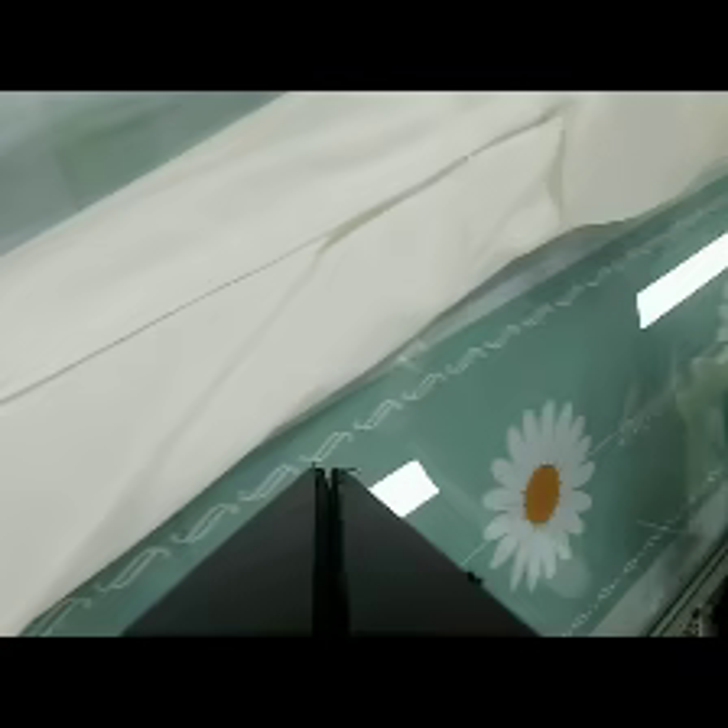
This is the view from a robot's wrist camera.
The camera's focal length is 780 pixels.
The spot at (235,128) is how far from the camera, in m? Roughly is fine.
0.32 meters.
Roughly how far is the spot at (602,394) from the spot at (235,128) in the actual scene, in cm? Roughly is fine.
33 centimeters.
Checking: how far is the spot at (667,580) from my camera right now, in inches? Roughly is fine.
24 inches.
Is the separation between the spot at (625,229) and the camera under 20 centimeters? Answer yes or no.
No.
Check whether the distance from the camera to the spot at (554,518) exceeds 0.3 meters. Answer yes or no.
Yes.
